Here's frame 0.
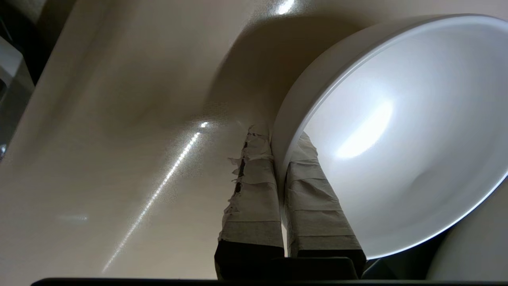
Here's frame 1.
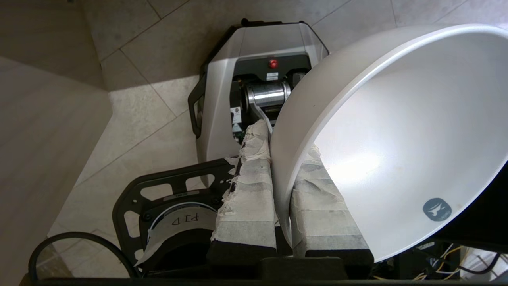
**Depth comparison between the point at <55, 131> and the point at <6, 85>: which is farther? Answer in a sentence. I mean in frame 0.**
Of the two, the point at <55, 131> and the point at <6, 85>, the farther is the point at <6, 85>.

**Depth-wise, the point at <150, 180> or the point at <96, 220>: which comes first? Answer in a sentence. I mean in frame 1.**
Checking the point at <150, 180> against the point at <96, 220>, the one with less depth is the point at <150, 180>.

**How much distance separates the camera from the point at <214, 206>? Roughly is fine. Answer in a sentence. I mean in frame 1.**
The camera sees the point at <214, 206> at a depth of 302 mm.

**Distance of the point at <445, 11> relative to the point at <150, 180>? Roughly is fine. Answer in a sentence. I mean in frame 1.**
Going straight from the point at <150, 180> to the point at <445, 11> covers 1583 mm.

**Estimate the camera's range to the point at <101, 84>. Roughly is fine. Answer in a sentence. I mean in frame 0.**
Seen from the camera, the point at <101, 84> lies at a depth of 130 mm.

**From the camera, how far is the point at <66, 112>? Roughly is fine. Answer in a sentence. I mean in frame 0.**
The distance between the lens and the point at <66, 112> is 133 mm.

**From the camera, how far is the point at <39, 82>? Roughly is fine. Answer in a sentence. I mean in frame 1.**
Measured from the camera, the point at <39, 82> is 490 mm away.

